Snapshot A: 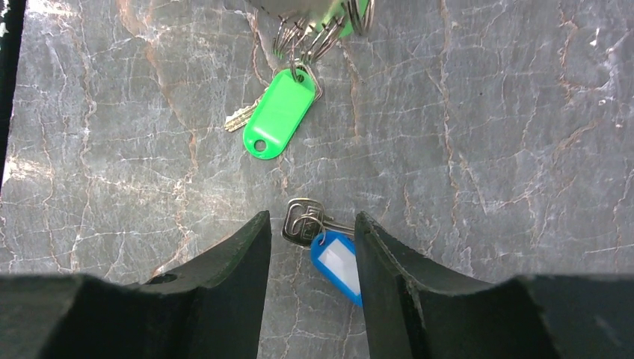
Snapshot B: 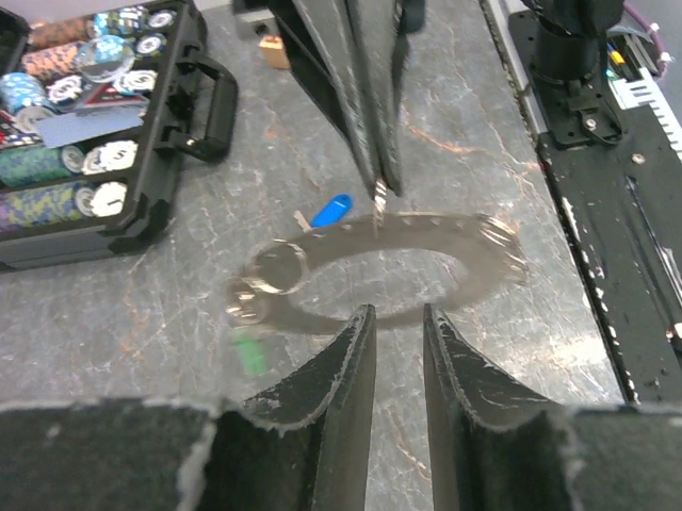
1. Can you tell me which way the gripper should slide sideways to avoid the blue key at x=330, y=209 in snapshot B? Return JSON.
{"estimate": "right"}
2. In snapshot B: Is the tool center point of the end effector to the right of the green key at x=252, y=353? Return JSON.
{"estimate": true}
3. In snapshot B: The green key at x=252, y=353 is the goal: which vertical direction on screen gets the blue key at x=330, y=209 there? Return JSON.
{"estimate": "down"}
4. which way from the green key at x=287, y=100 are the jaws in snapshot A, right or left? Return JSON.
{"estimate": "right"}
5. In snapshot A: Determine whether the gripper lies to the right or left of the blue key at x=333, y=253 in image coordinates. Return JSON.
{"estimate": "left"}
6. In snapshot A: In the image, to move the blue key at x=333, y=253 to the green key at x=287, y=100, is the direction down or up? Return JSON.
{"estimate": "up"}
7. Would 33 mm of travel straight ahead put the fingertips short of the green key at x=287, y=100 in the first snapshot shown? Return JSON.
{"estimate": true}
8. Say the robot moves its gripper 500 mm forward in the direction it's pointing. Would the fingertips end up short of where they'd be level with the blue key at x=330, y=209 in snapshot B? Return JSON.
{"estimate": false}
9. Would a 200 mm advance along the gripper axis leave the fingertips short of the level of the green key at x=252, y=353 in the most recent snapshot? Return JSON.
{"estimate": false}
